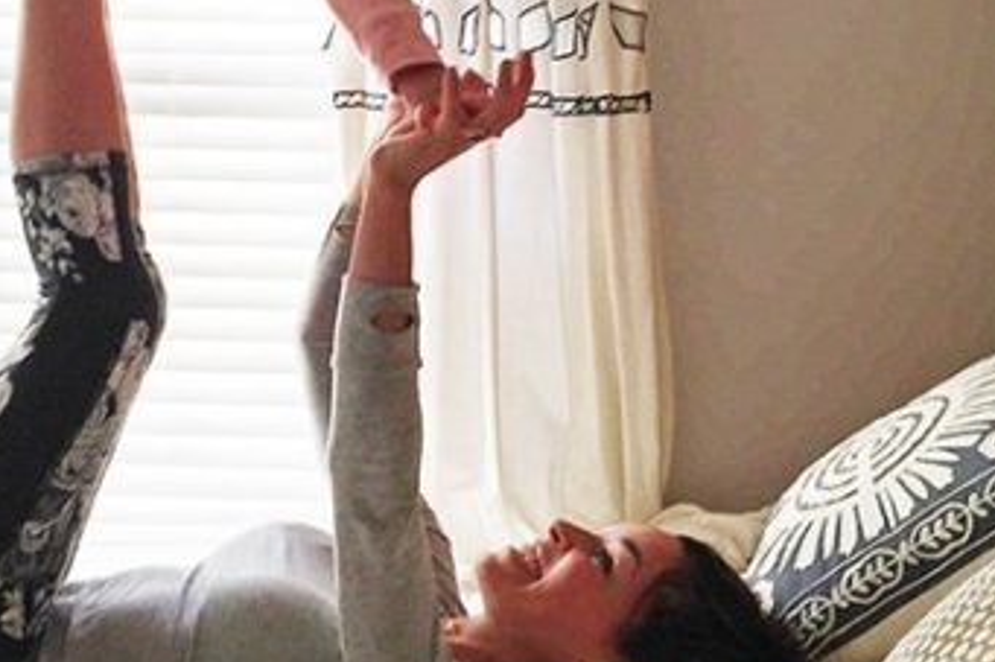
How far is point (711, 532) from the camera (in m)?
2.357
